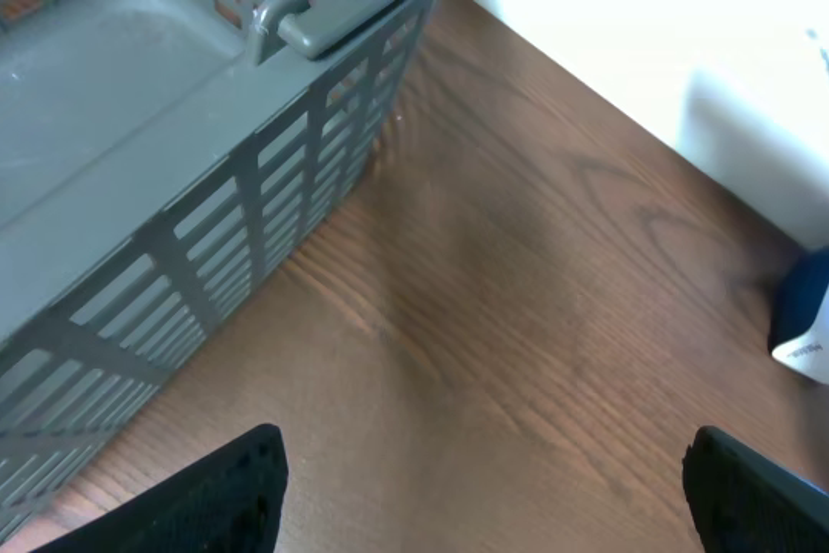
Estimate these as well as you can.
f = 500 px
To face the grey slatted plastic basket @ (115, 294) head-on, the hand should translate 11 cm to the left and 0 cm up.
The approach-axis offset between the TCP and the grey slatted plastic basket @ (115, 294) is 6 cm.
